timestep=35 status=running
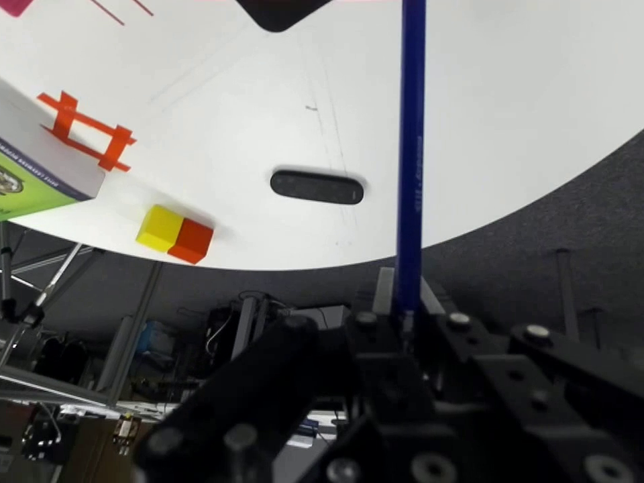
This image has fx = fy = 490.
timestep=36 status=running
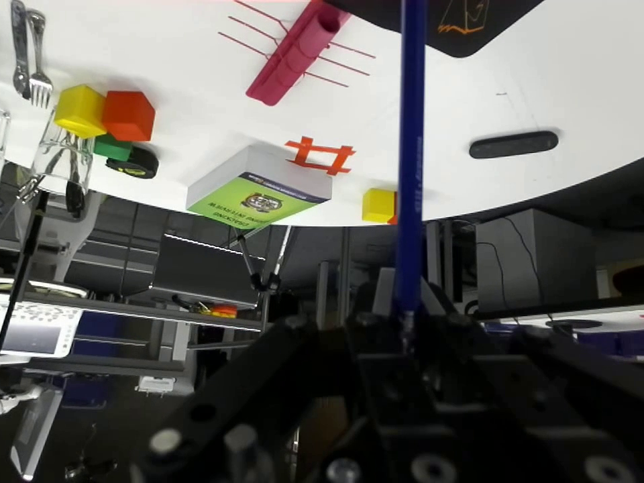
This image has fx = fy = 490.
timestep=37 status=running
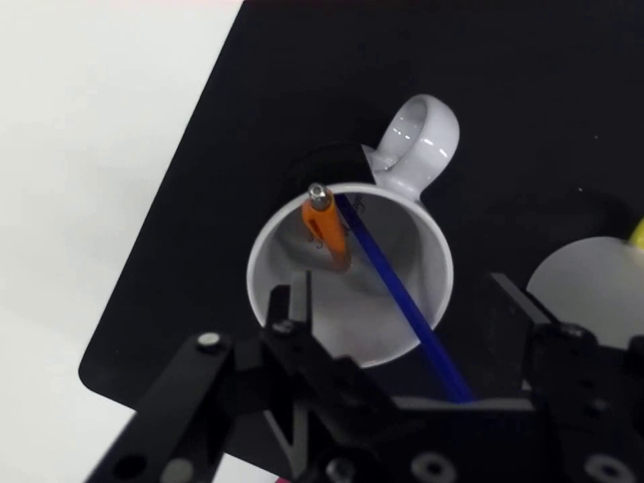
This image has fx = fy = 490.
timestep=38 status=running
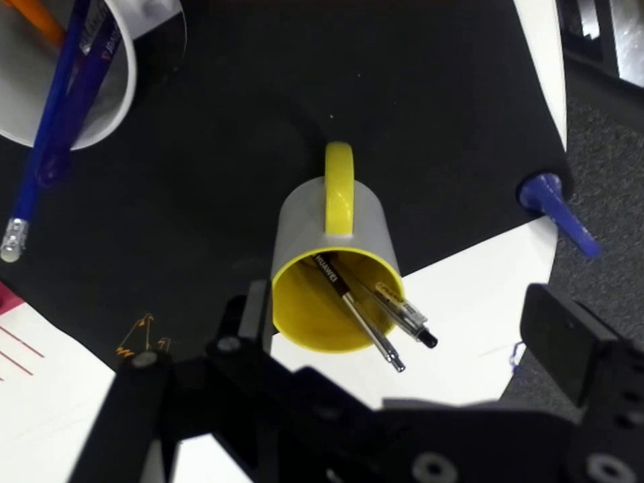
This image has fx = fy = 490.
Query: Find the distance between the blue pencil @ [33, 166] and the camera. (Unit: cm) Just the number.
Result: 21.6
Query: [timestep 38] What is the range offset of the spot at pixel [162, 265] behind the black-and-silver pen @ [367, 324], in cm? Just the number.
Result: 9.9
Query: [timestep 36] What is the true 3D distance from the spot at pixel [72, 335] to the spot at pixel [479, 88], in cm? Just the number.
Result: 226.2
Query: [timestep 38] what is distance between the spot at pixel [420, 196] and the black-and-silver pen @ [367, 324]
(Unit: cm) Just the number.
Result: 11.3
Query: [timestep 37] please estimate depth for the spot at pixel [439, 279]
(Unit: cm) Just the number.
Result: 20.8
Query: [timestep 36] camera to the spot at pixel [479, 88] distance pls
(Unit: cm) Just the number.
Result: 59.2
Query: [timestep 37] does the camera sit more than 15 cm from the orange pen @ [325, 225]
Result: Yes
